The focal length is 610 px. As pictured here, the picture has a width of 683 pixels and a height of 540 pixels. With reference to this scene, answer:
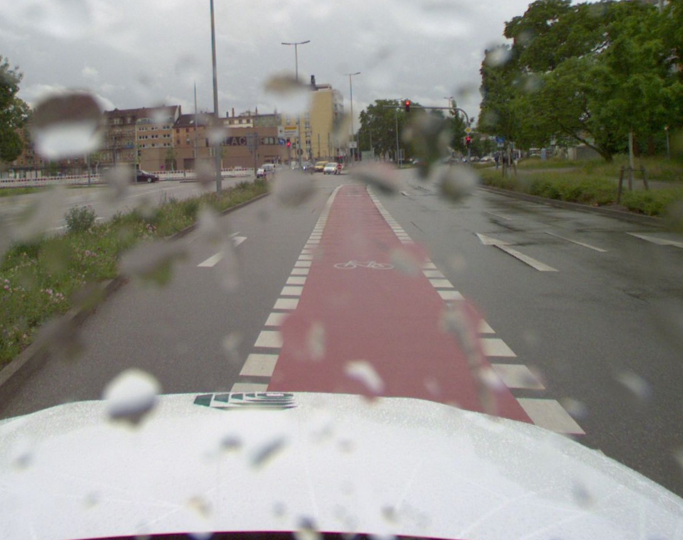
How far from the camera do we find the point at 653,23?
100 feet

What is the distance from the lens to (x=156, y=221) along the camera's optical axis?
43.6 feet

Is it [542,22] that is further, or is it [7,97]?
[542,22]

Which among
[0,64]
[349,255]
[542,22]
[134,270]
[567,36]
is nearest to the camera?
[134,270]

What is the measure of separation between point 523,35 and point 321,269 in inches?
3032

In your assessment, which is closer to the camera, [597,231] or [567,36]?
[597,231]

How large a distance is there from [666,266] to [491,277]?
280 centimetres

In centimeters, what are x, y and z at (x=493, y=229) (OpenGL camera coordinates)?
(321, 96, -1435)

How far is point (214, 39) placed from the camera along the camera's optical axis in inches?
899

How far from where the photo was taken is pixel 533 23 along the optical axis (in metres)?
72.4

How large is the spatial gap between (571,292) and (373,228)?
24.2ft

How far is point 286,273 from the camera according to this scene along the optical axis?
8.69m

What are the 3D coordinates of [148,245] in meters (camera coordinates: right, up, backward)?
(-3.36, 0.38, -10.13)

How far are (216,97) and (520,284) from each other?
58.9 ft

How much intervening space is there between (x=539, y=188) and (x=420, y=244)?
50.0 ft

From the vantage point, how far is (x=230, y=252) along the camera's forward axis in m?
10.8

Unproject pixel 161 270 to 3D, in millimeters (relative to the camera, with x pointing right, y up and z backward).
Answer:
(-2707, -28, -8816)

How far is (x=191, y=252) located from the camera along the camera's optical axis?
10709mm

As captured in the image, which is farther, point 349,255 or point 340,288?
point 349,255

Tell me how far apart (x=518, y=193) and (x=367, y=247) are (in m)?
18.2

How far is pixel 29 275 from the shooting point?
729 cm

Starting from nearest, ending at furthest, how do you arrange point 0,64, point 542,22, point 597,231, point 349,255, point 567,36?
point 349,255 < point 597,231 < point 0,64 < point 567,36 < point 542,22

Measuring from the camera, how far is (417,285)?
8028mm
